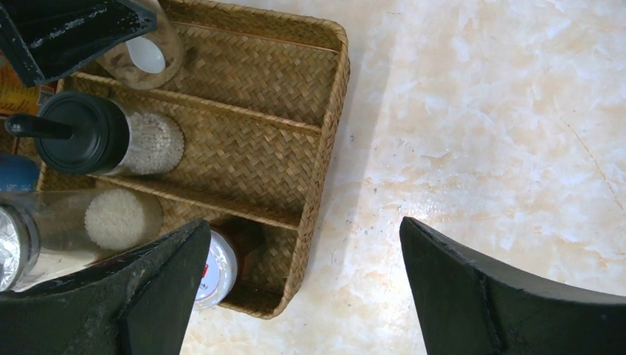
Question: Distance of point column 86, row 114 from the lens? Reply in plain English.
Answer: It's 23.0 cm away.

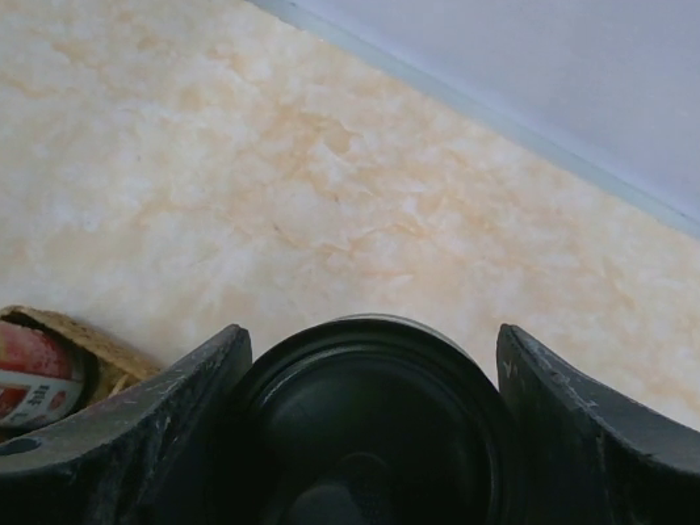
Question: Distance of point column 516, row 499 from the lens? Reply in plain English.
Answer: It's 10.4 cm away.

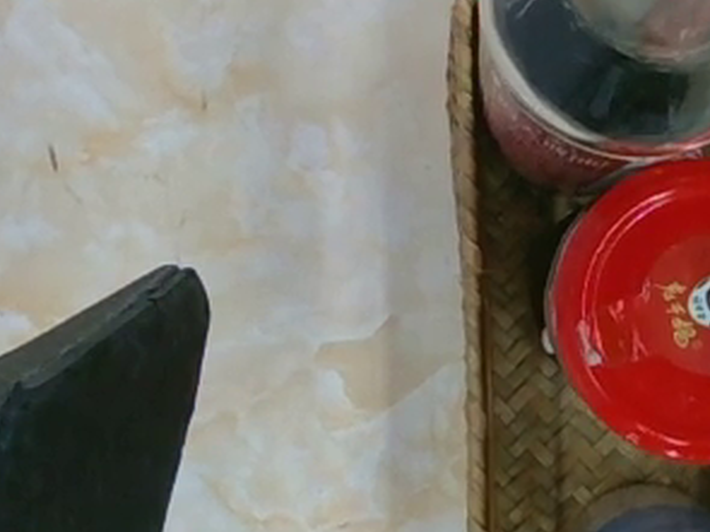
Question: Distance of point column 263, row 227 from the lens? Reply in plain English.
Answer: It's 37.2 cm away.

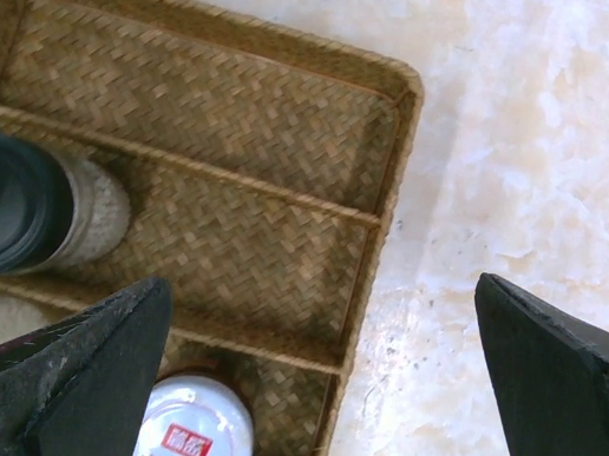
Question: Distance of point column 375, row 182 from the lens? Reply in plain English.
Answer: It's 33.5 cm away.

